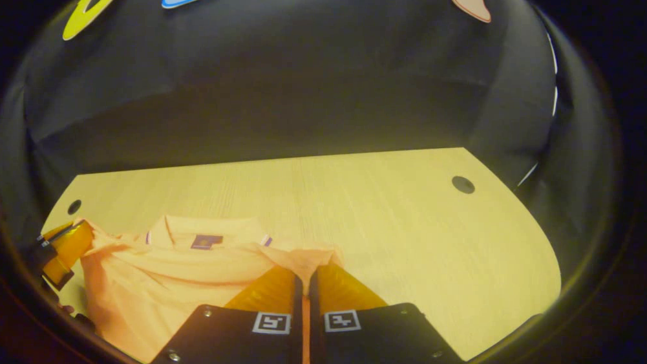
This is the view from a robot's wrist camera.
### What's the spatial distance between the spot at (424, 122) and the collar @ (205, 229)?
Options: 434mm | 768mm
434mm

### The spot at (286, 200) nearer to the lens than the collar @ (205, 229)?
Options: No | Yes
No

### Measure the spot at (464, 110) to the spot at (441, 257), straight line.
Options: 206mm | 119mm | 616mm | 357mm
357mm

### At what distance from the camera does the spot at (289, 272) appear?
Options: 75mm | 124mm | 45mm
124mm

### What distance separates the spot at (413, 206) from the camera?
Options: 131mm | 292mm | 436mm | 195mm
292mm

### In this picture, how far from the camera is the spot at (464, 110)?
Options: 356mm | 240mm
356mm

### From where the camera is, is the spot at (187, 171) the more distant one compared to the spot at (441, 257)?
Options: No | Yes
Yes

